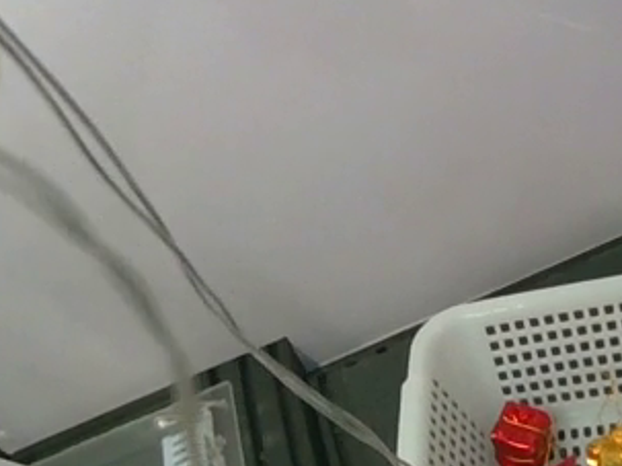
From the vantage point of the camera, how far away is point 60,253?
66.9 cm

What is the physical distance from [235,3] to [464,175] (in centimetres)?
24.1

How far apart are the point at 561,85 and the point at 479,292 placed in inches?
8.65

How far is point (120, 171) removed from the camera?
0.622 m

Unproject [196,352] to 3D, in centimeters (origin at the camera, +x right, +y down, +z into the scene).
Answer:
(-10.3, 10.9, 75.0)

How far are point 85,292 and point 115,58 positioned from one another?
0.209 m

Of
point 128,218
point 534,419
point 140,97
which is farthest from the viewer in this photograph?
point 128,218

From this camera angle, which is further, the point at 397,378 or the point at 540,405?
the point at 397,378

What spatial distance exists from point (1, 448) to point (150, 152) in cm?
34.3

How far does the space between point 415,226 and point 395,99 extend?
0.127m

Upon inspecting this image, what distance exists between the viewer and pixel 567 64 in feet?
2.113

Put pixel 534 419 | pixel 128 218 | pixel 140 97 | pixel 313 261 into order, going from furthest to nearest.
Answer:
pixel 313 261 → pixel 128 218 → pixel 140 97 → pixel 534 419

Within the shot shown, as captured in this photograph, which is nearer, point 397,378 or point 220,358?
point 397,378

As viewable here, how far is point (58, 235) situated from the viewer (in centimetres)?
65.8

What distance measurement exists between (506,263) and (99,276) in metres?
0.364

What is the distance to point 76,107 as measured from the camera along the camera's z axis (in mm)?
596

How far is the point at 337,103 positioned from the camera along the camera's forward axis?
630 millimetres

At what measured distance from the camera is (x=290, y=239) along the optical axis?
2.284 ft

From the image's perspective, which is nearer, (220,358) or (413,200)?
(413,200)

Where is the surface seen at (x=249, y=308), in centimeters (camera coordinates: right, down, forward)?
(-5.3, 6.9, 73.2)

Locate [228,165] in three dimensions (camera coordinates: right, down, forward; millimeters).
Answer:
(-62, -52, 646)

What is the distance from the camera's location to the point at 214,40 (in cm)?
58.7

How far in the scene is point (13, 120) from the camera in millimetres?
598
